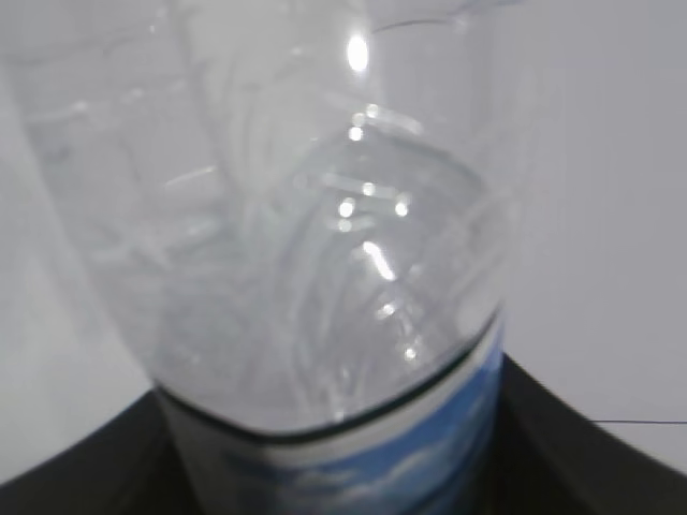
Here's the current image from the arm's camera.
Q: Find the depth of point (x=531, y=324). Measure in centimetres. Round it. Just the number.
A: 32
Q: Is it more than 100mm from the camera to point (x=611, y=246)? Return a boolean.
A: True
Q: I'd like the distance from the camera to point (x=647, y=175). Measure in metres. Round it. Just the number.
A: 0.28
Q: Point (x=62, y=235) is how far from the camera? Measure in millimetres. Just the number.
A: 329
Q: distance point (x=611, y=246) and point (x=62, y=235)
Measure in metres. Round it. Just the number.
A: 0.32
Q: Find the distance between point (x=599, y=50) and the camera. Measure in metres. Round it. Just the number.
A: 0.28
